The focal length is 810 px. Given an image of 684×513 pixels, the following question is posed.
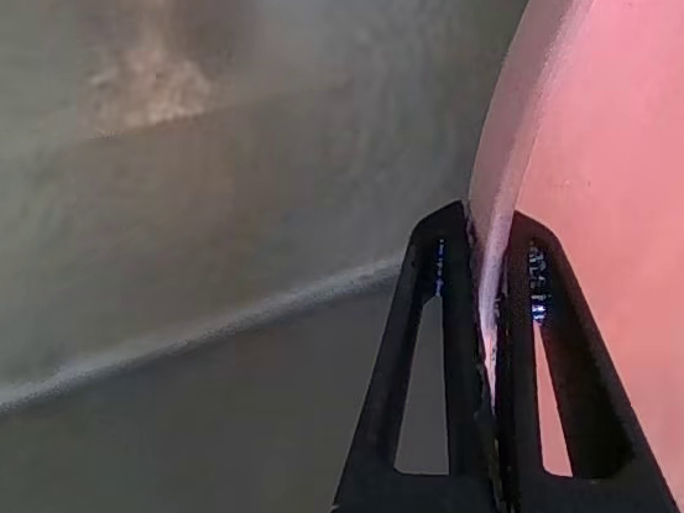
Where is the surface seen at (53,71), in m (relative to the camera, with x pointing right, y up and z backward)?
(-0.134, 0.087, -0.390)

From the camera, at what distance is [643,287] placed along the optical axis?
0.564ft

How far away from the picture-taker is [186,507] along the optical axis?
1.179 ft

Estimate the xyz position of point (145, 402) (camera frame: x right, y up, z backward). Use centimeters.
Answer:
(-9.9, -7.4, -41.8)

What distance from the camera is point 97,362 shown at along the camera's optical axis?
43.4 centimetres

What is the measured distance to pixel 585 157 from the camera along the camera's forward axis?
146 millimetres

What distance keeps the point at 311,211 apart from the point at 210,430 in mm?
146

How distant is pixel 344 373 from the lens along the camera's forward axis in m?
0.427

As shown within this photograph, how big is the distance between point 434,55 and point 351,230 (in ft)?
0.389

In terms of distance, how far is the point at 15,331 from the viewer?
413 mm

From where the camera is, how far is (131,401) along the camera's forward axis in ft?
1.372

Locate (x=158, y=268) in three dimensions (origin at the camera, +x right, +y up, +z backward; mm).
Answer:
(-97, -6, -442)

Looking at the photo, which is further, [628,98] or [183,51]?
[183,51]

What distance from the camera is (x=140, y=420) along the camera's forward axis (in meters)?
0.406

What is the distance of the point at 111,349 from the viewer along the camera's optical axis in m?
0.437

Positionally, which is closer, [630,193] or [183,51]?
[630,193]

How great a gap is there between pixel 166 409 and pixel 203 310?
6.7 cm

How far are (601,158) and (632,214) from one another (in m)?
0.019

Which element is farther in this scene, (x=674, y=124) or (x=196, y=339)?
(x=196, y=339)

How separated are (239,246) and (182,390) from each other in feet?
0.287

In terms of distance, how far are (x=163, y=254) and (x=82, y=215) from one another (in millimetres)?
48
